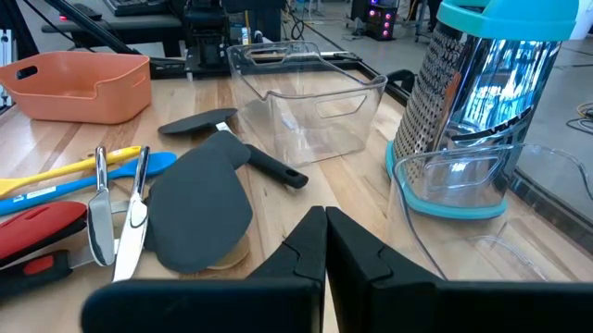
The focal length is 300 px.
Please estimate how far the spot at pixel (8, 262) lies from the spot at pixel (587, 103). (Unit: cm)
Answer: about 401.8 centimetres
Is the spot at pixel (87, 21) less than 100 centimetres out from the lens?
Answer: yes
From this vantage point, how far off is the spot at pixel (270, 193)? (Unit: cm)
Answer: about 36.6 centimetres
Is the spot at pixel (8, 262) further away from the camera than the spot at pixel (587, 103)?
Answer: no
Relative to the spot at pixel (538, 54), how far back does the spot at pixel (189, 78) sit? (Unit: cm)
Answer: about 44.0 centimetres
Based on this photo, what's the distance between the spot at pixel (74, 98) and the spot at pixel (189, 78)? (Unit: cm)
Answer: about 26.3 centimetres
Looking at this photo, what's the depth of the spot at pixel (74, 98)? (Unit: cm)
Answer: about 46.0 centimetres
